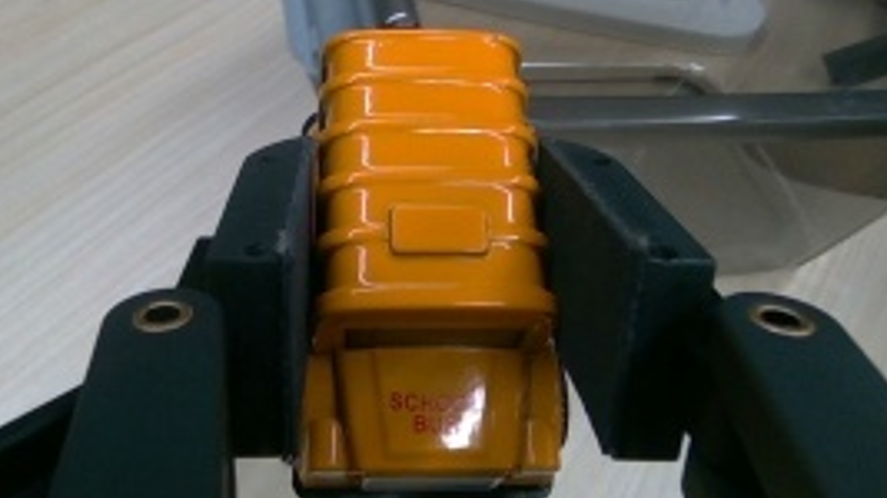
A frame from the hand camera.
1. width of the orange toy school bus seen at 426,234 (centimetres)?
2.8 cm
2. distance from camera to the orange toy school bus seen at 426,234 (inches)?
3.6 in
